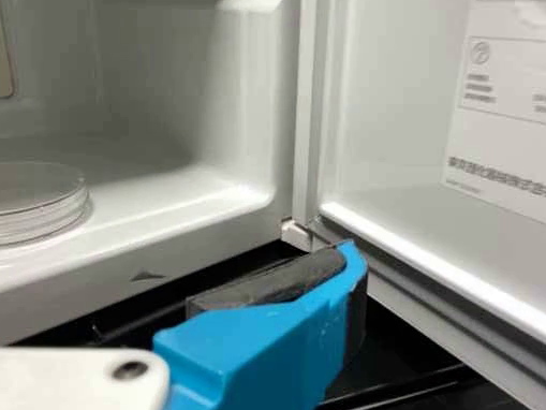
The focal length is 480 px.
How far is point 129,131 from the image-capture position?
50.3cm

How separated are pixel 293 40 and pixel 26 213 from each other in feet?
0.617

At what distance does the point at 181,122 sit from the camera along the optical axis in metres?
0.427

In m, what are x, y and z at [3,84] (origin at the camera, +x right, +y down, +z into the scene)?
(-0.254, -0.114, 0.464)

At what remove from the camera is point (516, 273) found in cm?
20.0

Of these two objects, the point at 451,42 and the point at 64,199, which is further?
the point at 64,199

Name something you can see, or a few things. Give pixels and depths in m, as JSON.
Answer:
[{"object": "petri dish", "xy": [13, 198], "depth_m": 0.332}]

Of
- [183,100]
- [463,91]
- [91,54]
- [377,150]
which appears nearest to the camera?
[463,91]

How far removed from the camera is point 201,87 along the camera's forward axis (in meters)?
0.389

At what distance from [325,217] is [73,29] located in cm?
34.3

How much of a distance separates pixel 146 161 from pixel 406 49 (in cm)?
27.0

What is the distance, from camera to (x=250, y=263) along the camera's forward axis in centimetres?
35.8

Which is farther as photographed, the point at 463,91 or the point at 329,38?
the point at 329,38

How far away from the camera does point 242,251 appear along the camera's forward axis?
34.8 cm

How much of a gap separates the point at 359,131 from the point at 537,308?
0.125 meters

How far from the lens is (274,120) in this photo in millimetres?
326

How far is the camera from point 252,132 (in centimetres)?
34.7

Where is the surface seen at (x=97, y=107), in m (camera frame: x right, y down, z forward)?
(-0.189, -0.105, 0.525)
